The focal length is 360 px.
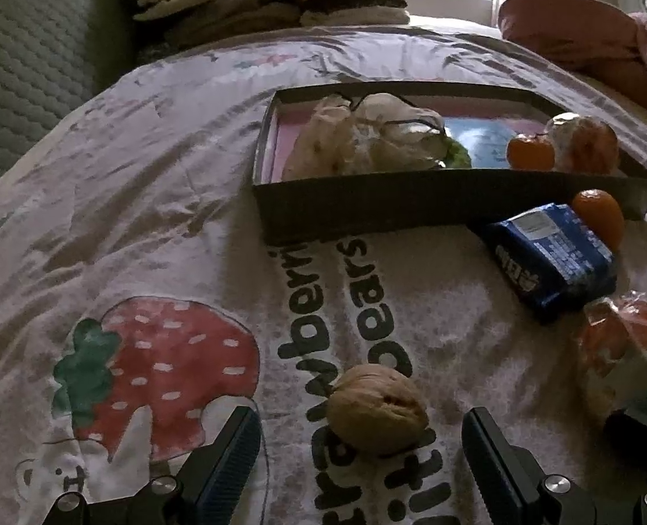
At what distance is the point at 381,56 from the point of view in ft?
1.83

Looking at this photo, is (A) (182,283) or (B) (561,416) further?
(A) (182,283)

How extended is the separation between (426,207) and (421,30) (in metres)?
0.79

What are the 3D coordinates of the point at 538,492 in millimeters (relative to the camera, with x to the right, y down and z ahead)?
(49, 52, 59)

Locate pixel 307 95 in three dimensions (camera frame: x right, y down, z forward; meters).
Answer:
(-0.021, -0.181, 0.359)

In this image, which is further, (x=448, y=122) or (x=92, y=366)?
(x=448, y=122)

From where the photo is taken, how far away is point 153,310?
16.7 cm

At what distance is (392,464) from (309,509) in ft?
0.11

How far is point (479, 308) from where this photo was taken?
0.495ft

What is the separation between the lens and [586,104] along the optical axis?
0.42 metres

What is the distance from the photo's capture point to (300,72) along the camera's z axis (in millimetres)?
487

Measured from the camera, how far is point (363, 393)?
0.355ft

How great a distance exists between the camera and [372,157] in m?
0.19

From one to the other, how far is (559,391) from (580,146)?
0.21 meters

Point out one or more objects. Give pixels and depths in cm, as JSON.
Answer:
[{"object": "strawberry-print bedspread", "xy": [97, 246], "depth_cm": 22.6}, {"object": "walnut", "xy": [378, 409], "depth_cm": 10.4}]

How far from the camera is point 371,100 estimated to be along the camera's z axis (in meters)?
0.21

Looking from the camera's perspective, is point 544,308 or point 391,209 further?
point 391,209

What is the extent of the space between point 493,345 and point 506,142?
23.3cm
